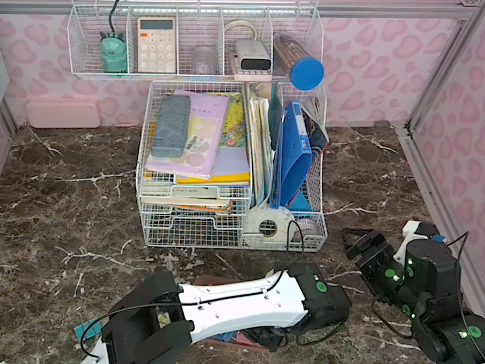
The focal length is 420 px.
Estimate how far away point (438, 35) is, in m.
1.050
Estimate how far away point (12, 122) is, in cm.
123.6
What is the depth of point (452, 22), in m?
1.022
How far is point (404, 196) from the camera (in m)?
1.076
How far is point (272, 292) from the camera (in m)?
0.557
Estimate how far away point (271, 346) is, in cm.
71.8
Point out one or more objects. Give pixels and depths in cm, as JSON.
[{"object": "pink white calculator", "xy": [156, 35], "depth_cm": 96.1}, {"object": "pink pencil case", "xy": [37, 114], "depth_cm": 120.3}, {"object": "clear small jar", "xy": [204, 59], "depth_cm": 96.9}, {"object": "tube with blue cap", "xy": [307, 72], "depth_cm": 84.8}, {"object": "grey pencil pouch", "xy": [173, 121], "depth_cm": 89.6}, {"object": "green desk lamp", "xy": [113, 45], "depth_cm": 92.7}]
